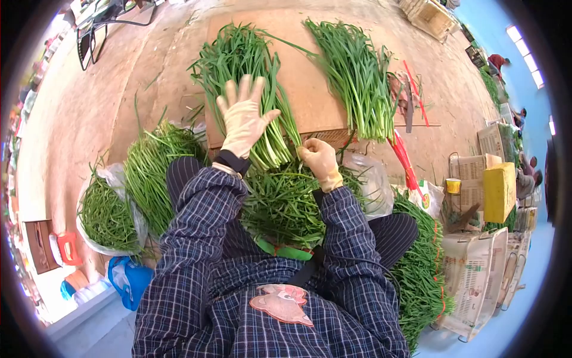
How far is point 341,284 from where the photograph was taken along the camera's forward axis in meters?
0.331

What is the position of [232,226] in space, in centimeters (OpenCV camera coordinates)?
(-11.4, 10.8, 41.4)

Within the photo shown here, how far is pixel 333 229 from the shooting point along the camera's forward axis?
366 mm

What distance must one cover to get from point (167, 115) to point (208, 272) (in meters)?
0.911

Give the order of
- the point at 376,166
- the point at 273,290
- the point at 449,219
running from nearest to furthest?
the point at 273,290 → the point at 376,166 → the point at 449,219

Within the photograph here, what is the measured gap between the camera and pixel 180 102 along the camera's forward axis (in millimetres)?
831

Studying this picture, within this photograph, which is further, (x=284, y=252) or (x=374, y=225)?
(x=284, y=252)

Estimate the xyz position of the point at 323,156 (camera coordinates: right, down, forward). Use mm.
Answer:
(94, -53, 390)

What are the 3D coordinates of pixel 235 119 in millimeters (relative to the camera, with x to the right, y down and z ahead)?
(-94, -128, 359)

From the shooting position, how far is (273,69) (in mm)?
463

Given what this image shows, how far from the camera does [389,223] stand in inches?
17.48

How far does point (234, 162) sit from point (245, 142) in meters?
0.049

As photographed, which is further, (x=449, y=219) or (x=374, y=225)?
(x=449, y=219)

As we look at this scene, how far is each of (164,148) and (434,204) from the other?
1677 millimetres

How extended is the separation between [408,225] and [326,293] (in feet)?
0.938

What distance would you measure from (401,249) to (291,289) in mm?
333

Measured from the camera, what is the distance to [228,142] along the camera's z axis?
0.345 metres

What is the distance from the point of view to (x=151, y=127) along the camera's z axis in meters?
0.806

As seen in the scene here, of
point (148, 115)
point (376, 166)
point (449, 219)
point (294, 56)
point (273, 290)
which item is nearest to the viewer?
point (273, 290)

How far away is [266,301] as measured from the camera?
21.2cm

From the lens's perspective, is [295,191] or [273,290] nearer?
[273,290]

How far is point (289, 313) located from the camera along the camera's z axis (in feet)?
0.634

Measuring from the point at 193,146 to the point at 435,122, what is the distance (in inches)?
41.38
